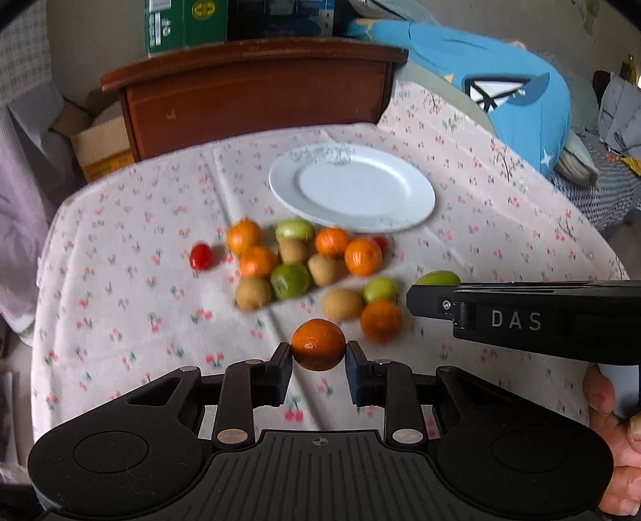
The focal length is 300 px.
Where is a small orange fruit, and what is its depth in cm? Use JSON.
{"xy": [317, 342], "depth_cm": 14.4}
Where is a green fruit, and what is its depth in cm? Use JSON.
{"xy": [290, 279], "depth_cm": 23.0}
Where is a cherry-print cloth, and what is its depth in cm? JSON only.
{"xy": [125, 314], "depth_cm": 22.0}
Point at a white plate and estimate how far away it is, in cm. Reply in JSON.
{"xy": [350, 187], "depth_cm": 35.9}
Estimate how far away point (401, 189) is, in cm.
36.5
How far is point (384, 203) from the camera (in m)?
0.340
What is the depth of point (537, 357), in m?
0.209
